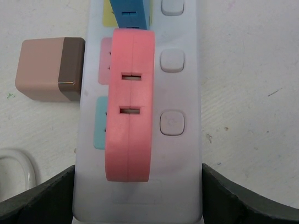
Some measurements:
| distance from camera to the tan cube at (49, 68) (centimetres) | 14 |
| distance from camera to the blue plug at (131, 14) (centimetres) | 12 |
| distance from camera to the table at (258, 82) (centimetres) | 17 |
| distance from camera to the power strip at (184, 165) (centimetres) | 13 |
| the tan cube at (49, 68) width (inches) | 2 |
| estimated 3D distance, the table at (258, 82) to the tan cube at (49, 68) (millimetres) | 155 |
